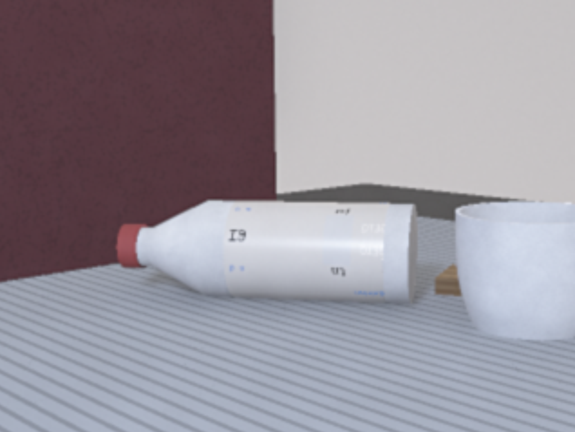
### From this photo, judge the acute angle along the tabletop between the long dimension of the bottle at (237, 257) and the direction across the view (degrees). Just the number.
13

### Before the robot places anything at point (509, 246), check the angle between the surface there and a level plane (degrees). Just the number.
89

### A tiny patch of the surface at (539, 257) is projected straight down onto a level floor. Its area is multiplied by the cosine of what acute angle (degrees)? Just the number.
87

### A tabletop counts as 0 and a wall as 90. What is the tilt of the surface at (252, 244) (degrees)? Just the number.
74

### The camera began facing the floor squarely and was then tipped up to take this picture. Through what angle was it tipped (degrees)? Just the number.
82

